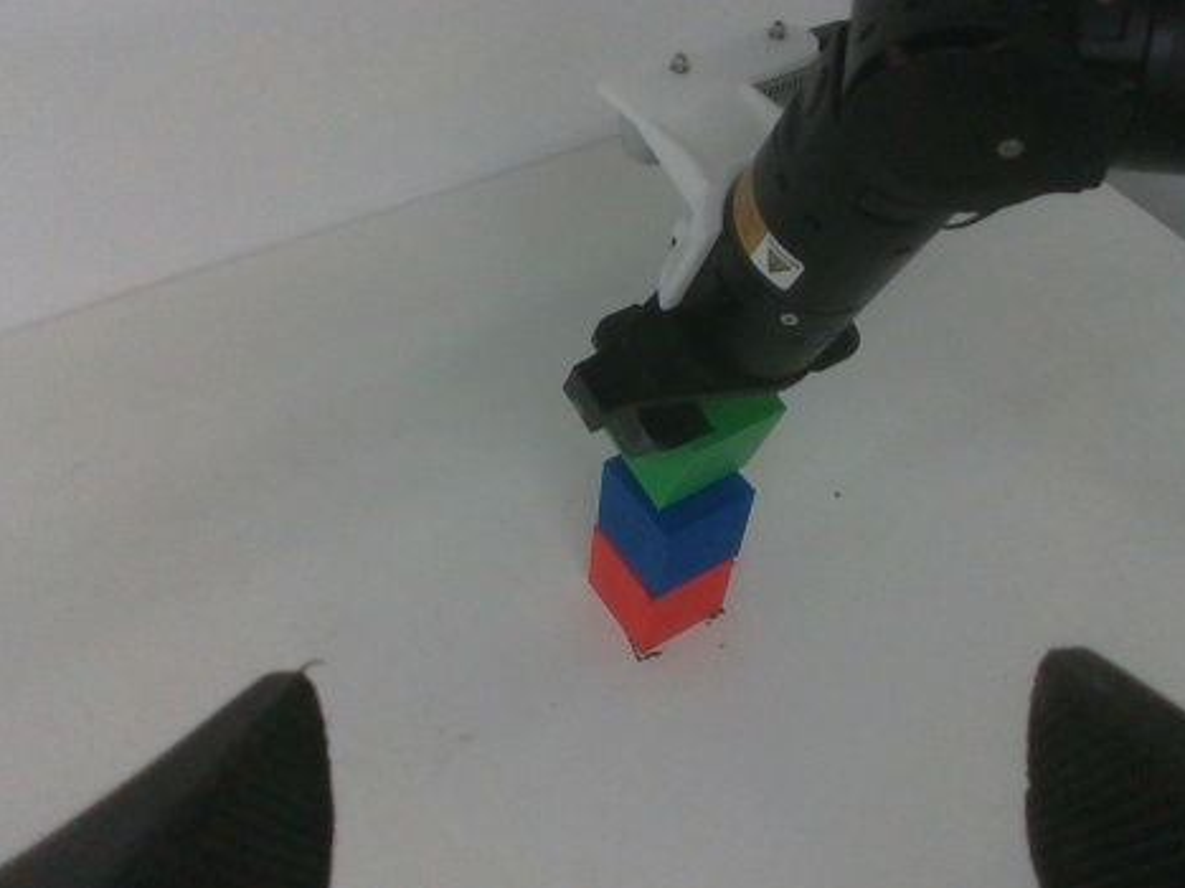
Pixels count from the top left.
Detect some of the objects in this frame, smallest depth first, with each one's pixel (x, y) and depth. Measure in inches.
blue block: [683, 541]; 19.7 in
red block: [648, 622]; 21.7 in

